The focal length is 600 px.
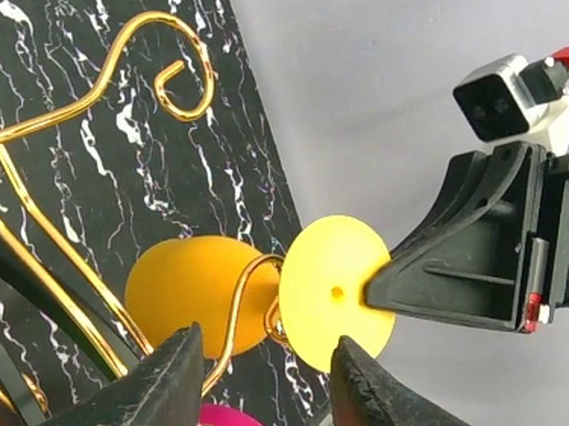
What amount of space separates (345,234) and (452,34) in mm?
469

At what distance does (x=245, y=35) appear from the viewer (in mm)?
781

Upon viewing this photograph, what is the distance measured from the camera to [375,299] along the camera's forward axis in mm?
287

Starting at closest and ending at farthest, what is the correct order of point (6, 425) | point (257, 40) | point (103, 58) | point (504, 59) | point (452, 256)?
1. point (452, 256)
2. point (504, 59)
3. point (6, 425)
4. point (103, 58)
5. point (257, 40)

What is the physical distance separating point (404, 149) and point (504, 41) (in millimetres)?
163

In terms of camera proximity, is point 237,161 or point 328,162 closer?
point 237,161

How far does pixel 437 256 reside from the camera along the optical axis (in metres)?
0.30

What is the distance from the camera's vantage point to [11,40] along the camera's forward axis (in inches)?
19.76

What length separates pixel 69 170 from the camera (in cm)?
52.4

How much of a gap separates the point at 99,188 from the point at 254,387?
0.29 metres

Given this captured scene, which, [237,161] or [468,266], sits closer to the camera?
[468,266]

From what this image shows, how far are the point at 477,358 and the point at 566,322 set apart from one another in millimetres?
126

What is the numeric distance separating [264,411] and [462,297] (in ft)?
1.44

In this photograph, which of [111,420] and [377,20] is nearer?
[111,420]

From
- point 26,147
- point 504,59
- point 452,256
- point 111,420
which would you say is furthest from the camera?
point 26,147

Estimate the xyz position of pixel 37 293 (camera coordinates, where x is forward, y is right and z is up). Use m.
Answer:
(0.200, -0.085, -0.028)

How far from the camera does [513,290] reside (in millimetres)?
307

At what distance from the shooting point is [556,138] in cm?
33.7

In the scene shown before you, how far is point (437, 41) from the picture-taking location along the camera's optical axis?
2.252 ft

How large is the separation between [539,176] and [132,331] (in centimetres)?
22.8

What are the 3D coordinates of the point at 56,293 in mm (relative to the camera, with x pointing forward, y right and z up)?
(190, -74, -26)

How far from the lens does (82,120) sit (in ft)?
1.79

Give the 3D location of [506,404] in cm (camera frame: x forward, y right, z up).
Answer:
(77.4, 29.5, -25.4)
